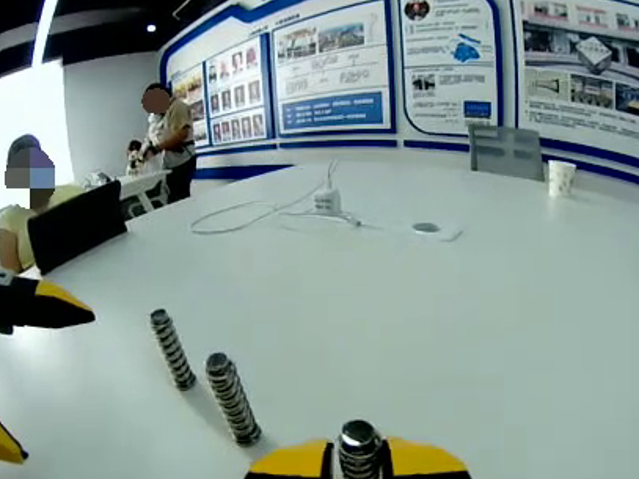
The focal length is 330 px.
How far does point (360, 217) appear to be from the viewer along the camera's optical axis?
52.2 cm

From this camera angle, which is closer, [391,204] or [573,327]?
[573,327]

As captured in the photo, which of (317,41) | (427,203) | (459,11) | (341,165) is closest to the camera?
(427,203)

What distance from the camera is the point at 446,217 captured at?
1.614 feet

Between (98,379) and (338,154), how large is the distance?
2601mm

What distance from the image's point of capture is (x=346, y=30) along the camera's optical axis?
2.186m

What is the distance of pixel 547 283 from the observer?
0.276 m

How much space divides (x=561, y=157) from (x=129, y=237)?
2123 mm

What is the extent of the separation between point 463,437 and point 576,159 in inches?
81.65

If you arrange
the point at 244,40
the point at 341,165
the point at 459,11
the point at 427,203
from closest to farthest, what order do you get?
the point at 427,203 < the point at 341,165 < the point at 459,11 < the point at 244,40

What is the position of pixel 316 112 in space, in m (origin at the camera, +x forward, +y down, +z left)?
(2.654, -1.078, 0.048)

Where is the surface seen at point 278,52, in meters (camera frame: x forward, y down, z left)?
(2.667, -1.715, 0.413)

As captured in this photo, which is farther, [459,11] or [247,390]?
[459,11]

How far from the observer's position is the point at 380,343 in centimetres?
22.7

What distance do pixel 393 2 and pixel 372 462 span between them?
2563mm

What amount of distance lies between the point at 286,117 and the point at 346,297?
2.862m

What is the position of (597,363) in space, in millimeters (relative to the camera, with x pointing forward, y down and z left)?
(162, 83, -198)

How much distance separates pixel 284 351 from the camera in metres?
0.230

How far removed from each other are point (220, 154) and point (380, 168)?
3.124 meters

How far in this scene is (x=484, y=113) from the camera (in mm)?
1801

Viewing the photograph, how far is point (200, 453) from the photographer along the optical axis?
5.80 inches

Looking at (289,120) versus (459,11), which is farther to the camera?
(289,120)

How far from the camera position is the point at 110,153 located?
12.506 ft
